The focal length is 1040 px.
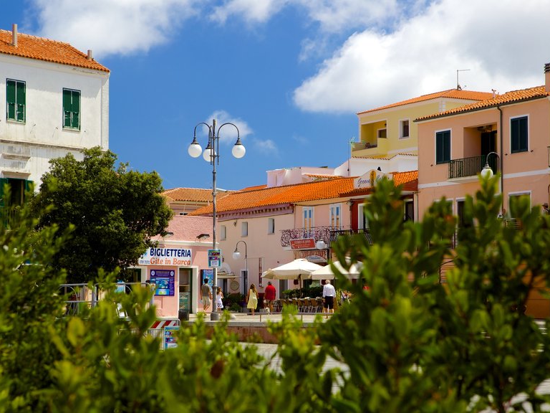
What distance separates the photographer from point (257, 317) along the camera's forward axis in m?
39.6

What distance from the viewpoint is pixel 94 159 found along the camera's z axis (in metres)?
30.8

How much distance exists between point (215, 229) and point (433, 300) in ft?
106

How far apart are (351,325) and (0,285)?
2066 millimetres

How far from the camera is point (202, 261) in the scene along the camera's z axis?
44.8 meters

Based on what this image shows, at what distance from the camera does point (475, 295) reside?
419cm

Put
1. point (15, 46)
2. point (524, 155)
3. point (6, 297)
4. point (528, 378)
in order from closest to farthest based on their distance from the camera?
1. point (528, 378)
2. point (6, 297)
3. point (15, 46)
4. point (524, 155)

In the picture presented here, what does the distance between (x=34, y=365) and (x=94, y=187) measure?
82.2ft

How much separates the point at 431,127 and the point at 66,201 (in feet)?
74.6

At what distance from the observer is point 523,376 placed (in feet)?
13.3

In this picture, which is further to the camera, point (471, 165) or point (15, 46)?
point (471, 165)

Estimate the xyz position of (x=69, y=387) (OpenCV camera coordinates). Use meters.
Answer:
(-0.69, 0.61, 3.49)

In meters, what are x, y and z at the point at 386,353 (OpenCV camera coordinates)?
(0.36, 0.48, 3.40)

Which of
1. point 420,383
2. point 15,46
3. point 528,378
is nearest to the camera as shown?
point 420,383

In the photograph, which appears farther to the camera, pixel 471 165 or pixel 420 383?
pixel 471 165

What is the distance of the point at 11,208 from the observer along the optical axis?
6857 mm

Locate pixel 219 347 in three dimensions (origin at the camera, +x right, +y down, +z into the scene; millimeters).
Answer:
(-277, 703, 5200)

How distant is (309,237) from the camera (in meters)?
57.2

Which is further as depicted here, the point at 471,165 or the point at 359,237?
the point at 471,165

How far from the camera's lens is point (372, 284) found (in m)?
3.68

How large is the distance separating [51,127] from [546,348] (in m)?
31.3

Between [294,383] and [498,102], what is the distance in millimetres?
41786

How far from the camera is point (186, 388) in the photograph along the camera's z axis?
336 cm
